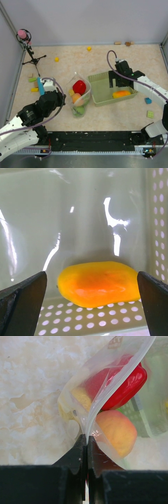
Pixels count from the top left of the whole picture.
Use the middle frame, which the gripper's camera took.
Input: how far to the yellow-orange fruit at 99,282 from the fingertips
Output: approx 4.6 cm
